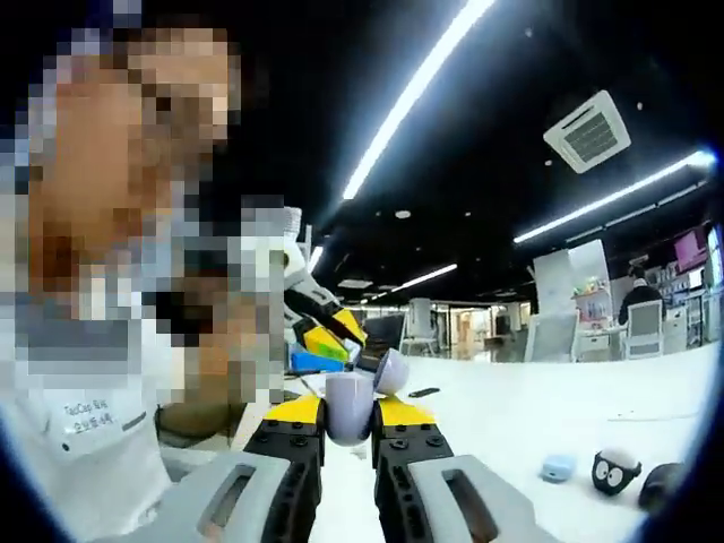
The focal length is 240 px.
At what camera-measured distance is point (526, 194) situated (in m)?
2.370

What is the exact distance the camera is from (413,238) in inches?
159.15

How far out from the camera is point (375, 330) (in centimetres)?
95.0

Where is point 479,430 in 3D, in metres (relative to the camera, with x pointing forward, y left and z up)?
(0.336, -0.233, -0.265)

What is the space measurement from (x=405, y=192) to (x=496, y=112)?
5.326 ft

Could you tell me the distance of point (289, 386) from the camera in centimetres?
75.4

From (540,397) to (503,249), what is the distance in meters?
4.570

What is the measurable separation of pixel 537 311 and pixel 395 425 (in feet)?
19.917

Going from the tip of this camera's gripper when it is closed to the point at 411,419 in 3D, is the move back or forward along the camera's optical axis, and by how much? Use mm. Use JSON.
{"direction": "back", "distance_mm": 41}

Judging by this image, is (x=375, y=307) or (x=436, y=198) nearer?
(x=436, y=198)

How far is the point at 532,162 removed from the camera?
1819 mm

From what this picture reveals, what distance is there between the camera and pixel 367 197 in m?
3.051

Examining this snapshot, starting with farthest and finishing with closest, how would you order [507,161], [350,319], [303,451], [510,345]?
[510,345] → [507,161] → [350,319] → [303,451]

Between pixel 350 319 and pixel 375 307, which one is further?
pixel 375 307

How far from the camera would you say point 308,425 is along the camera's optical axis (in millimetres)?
80

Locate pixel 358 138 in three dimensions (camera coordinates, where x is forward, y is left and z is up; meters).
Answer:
(2.052, -0.056, 1.468)

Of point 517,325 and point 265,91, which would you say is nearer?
point 265,91

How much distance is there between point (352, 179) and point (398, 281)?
12.260 feet

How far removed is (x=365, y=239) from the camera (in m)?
4.236

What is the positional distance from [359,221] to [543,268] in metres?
4.320

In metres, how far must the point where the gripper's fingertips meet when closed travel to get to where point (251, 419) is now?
0.435

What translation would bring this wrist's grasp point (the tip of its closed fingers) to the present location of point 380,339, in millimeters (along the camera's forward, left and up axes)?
(748, -94, -145)

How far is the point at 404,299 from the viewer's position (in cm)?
572.0

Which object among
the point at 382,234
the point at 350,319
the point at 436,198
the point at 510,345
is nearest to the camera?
the point at 350,319

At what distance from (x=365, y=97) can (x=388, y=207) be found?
5.917 ft

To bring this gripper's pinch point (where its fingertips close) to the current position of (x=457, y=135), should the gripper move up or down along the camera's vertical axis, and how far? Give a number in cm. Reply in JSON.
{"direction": "up", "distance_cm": 151.4}

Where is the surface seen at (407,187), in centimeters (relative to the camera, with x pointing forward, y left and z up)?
(276.2, -69.3, 124.3)
